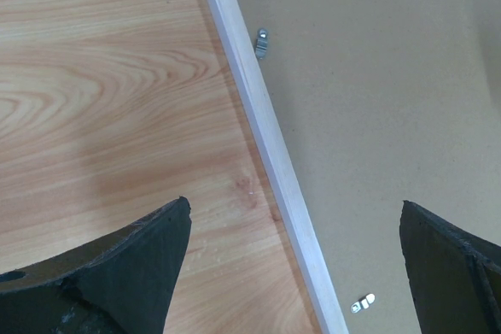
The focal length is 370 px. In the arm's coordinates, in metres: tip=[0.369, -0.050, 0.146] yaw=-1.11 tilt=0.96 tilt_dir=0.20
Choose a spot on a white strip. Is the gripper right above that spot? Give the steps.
White strip: at (270, 155)
Where the gripper would land: (229, 191)
Offset right in the picture ~ 0.029 m
Offset up in the picture ~ 0.027 m
Picture right, in the arm's axes = (cos(yaw), sin(yaw)) = (cos(-1.11), sin(-1.11)) = (0.445, -0.896)
Picture up, in the arm's axes = (-sin(yaw), cos(yaw)) = (0.896, 0.445)
Move = offset right * picture right + offset up * picture up = 0.029 * (0.445, -0.896) + 0.027 * (0.896, 0.445) = (0.037, -0.014) m
New position = tip + move = (0.369, -0.050) + (0.037, -0.014) = (0.406, -0.064) m
Length of the move = sqrt(0.037**2 + (-0.014)**2) = 0.040 m
Lined up (within 0.02 m)? 0.040 >= 0.02, so no
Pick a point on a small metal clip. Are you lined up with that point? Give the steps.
Small metal clip: at (261, 43)
Where the gripper would land: (229, 191)
Offset right in the picture ~ 0.022 m
Offset up in the picture ~ 0.113 m
Picture right, in the arm's axes = (cos(yaw), sin(yaw)) = (cos(-1.11), sin(-1.11)) = (0.445, -0.896)
Picture up, in the arm's axes = (-sin(yaw), cos(yaw)) = (0.896, 0.445)
Move = offset right * picture right + offset up * picture up = 0.022 * (0.445, -0.896) + 0.113 * (0.896, 0.445) = (0.111, 0.031) m
New position = tip + move = (0.369, -0.050) + (0.111, 0.031) = (0.480, -0.019) m
Length of the move = sqrt(0.111**2 + 0.031**2) = 0.115 m
Lined up (within 0.02 m)? 0.115 >= 0.02, so no
